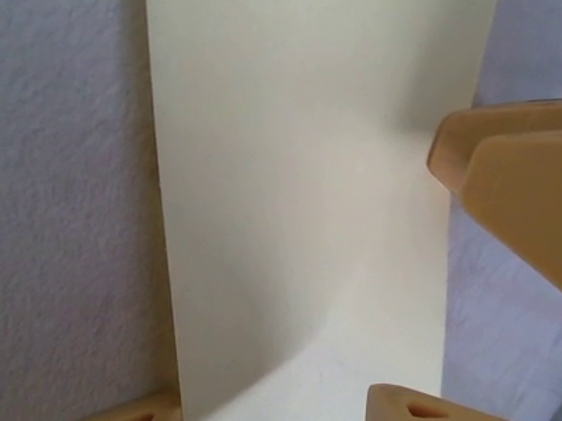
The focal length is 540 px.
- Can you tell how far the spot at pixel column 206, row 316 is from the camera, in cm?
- 8.9 cm
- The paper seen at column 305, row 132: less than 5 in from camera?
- yes
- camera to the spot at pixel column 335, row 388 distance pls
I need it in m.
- 0.130 m
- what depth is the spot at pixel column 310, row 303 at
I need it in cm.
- 11.1 cm
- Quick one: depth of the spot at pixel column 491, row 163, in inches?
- 4.1 in
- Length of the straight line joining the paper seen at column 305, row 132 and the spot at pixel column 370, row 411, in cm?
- 4.8 cm
